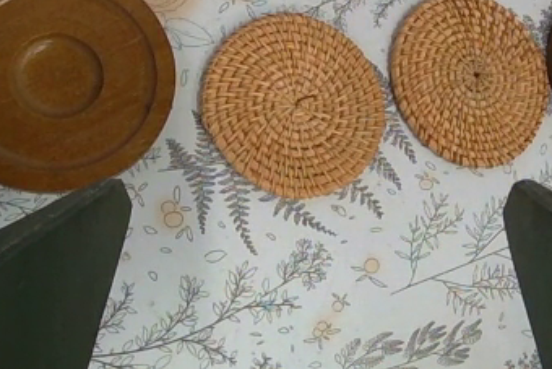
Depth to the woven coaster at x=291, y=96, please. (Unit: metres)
0.332 m
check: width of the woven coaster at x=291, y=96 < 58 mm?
nope
